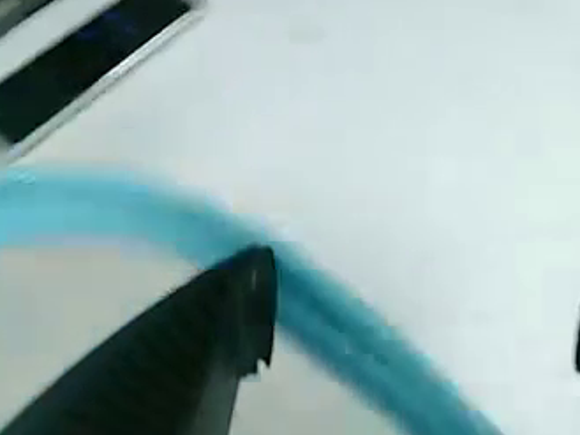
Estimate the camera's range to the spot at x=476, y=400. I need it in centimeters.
about 32.4 centimeters
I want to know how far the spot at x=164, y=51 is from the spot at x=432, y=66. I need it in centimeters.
about 18.7 centimeters
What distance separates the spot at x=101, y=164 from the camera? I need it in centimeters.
about 48.0 centimeters
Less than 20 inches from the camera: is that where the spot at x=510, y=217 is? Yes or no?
yes
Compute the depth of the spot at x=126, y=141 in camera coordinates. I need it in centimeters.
about 48.6 centimeters
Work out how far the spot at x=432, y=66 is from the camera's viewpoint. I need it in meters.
about 0.444 meters
